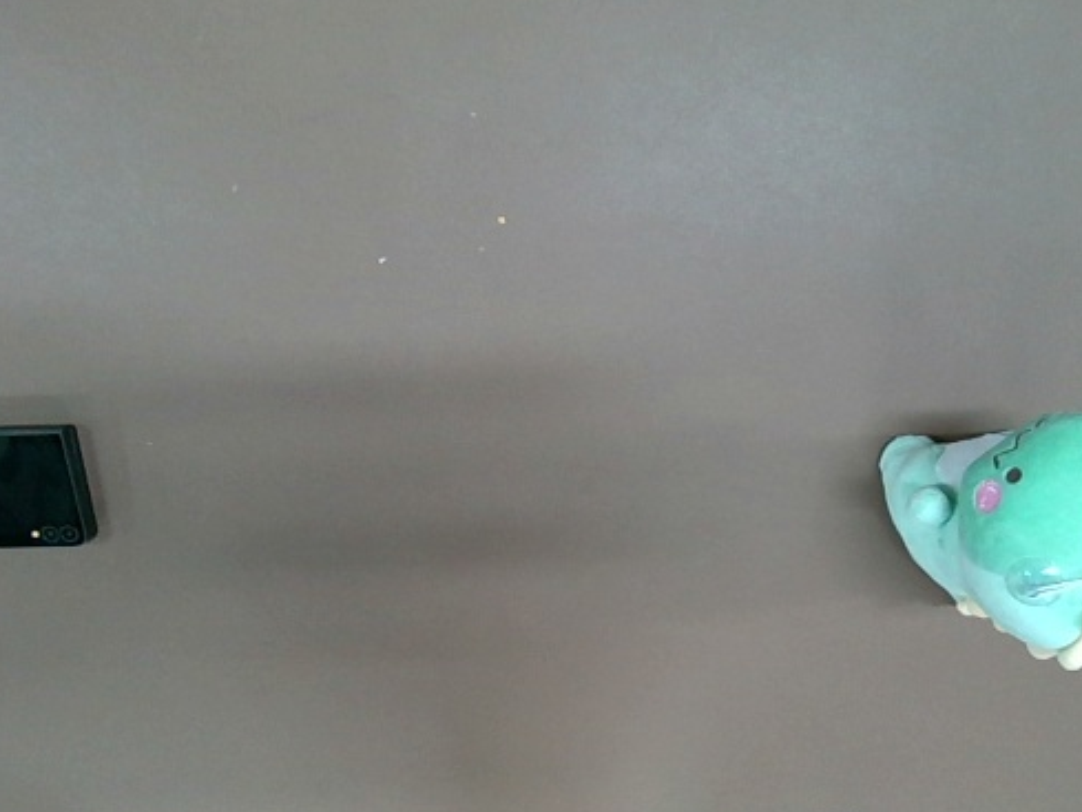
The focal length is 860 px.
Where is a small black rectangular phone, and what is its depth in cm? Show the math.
Pixel: (25, 485)
Endpoints: (23, 425), (29, 544)
Span in the image = √((29 - 23)² + (544 - 425)²) = 119 px
Actual span ≈ 8.4 cm
Distance = focal length · actual span / span in the image = 860 · 8.4 / 119 = 60.7 cm
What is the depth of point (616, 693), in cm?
63.9
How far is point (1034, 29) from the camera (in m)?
0.501
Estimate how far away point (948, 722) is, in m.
0.647
